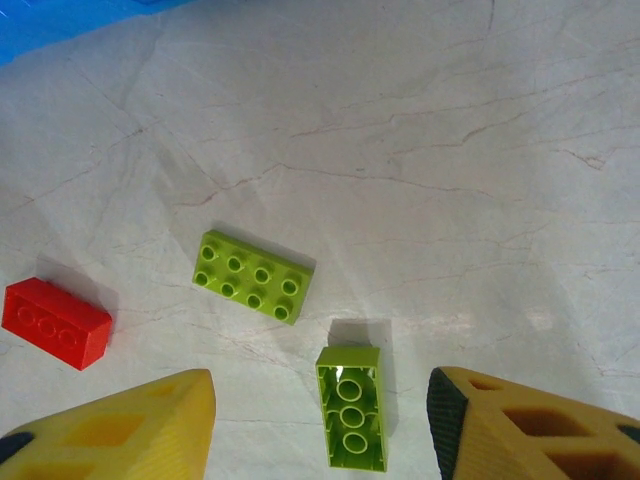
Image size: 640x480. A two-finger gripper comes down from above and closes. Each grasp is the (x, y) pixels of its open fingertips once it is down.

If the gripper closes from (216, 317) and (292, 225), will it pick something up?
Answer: Yes

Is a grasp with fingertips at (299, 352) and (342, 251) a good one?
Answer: No

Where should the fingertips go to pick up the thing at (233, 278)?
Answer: [[241, 315], [266, 231]]

